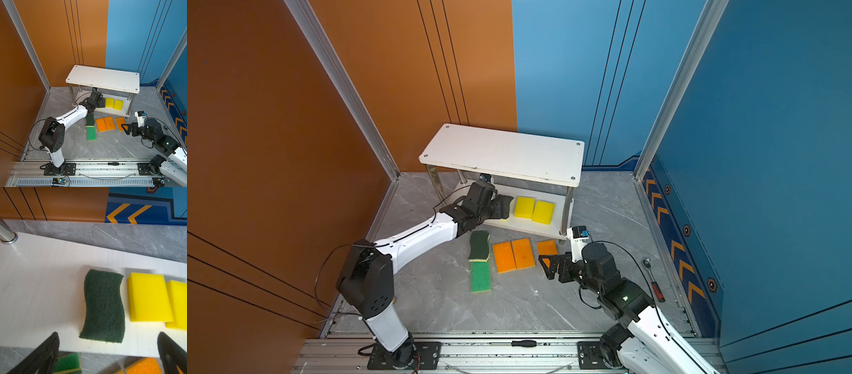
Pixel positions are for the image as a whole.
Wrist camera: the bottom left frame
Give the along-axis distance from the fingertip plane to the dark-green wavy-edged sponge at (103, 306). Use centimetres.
7.5 cm forward.
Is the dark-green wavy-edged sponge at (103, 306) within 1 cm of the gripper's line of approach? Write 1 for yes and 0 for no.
0
